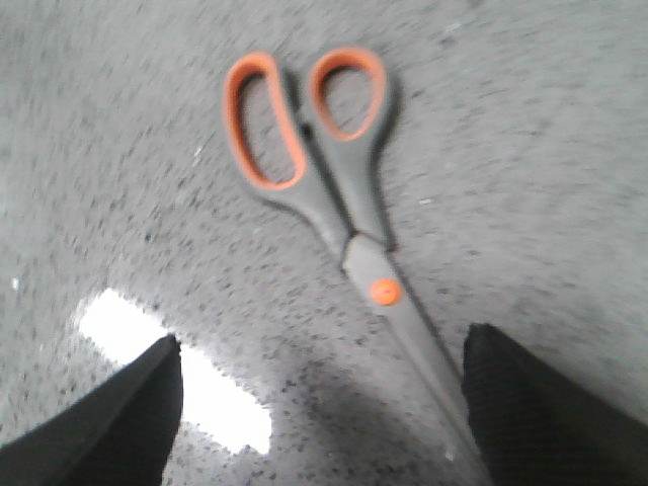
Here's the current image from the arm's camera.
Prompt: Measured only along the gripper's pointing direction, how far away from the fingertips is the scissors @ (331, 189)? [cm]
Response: It's 9.0 cm.

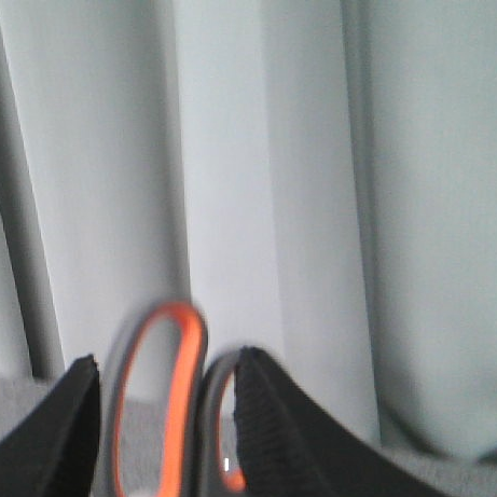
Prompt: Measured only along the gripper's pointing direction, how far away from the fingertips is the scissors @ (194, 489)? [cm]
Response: It's 3.6 cm.

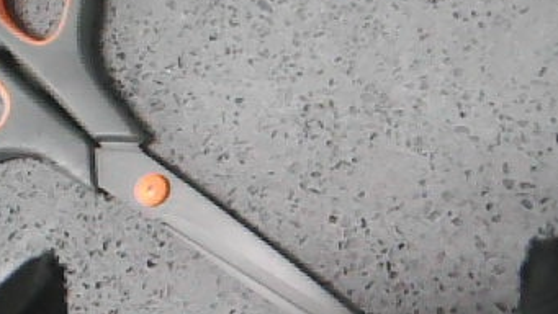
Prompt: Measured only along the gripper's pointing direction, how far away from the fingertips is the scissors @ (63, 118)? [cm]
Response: It's 13.6 cm.

